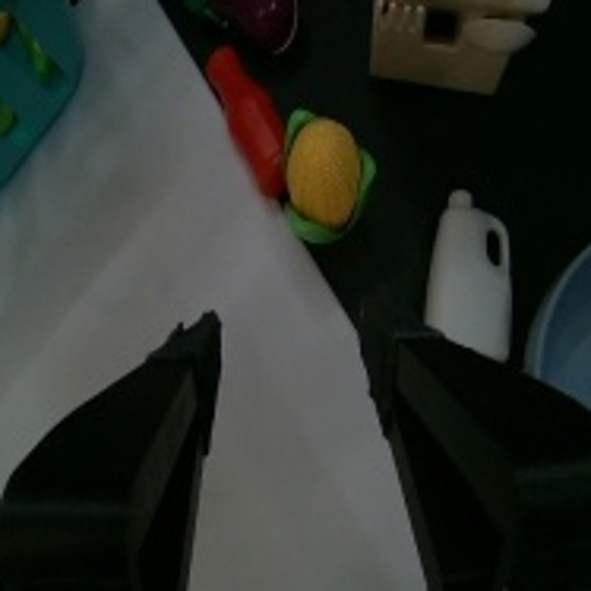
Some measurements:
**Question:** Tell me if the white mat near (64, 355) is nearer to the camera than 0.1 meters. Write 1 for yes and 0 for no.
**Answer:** 0

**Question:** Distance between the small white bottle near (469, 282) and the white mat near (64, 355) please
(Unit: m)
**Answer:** 0.215 meters

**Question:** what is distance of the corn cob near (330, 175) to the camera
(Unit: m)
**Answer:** 0.208 meters

